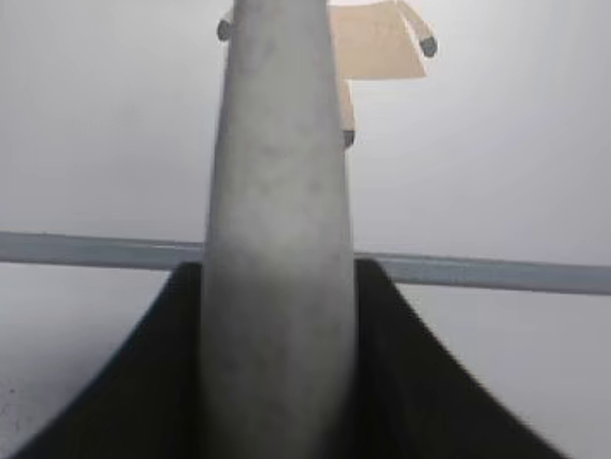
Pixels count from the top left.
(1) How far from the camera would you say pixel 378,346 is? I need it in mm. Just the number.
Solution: 94
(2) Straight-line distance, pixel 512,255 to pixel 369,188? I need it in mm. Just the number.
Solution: 48
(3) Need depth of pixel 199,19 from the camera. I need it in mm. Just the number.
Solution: 250
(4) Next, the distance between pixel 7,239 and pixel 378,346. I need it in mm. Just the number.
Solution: 186
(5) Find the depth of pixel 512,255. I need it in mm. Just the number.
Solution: 258
